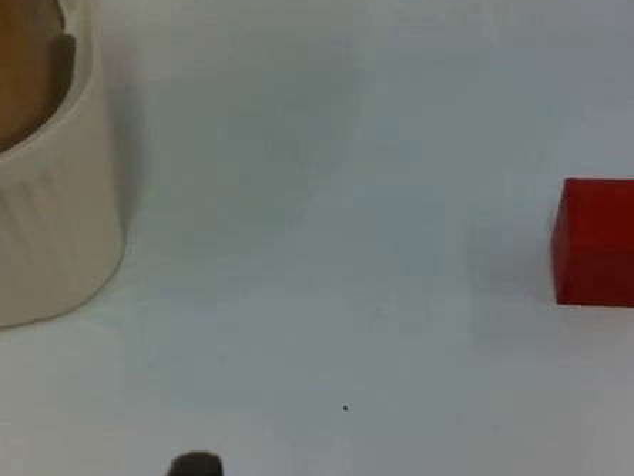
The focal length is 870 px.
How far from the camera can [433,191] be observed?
1.779ft

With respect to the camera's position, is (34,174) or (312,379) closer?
(34,174)

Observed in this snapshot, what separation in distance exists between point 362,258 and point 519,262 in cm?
8.8

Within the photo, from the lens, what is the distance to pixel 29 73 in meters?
0.41

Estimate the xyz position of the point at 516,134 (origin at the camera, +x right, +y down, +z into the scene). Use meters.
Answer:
(0.127, -0.066, 0.572)

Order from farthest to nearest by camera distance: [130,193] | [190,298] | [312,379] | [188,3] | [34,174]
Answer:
[188,3], [130,193], [190,298], [312,379], [34,174]

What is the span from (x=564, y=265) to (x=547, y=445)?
9.4 centimetres

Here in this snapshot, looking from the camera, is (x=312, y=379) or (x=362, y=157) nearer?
(x=312, y=379)

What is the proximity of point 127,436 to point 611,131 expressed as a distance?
35.3cm

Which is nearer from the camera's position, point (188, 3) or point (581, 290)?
point (581, 290)

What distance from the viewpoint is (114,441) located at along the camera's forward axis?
43.7cm

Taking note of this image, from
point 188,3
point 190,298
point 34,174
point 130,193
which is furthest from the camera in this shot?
point 188,3

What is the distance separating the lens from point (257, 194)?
553 mm

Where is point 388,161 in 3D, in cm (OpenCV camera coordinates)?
(4.5, -4.9, 56.4)

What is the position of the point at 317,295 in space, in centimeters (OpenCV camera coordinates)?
(0.0, 3.3, 49.3)

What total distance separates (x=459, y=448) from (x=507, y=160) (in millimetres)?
207

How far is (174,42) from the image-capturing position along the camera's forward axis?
674 millimetres

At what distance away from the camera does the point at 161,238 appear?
53.2cm

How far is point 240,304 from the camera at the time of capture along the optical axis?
49.2 centimetres

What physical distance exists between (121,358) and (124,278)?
0.191ft

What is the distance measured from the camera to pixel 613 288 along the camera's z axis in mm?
463

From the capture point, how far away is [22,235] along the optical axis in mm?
435

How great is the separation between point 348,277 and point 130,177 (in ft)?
0.56
